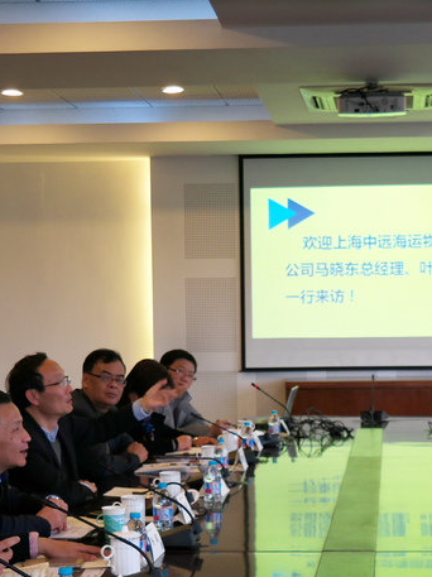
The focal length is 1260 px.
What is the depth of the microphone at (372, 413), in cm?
835.0
